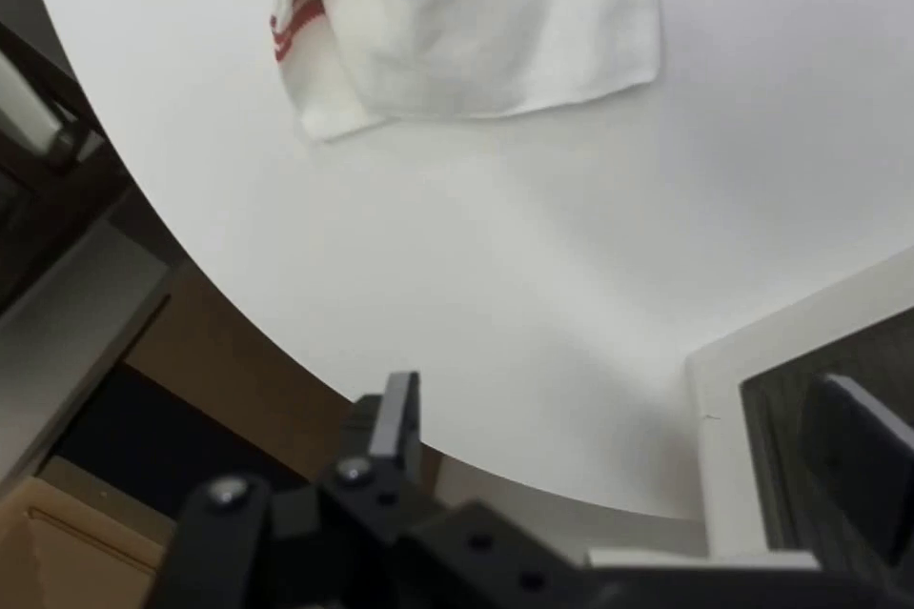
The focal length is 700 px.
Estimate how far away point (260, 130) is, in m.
0.460
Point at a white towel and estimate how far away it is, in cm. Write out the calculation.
Pixel: (427, 46)
Edge pixels: (277, 57), (660, 57)
Size in the image = 660 − 277 = 383 px
Physical size ≈ 22.4 cm
Depth = focal length × physical size / size in the image = 700 × 22.4 / 383 = 40.9 cm
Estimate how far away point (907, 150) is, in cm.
39.0
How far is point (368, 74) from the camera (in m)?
0.416
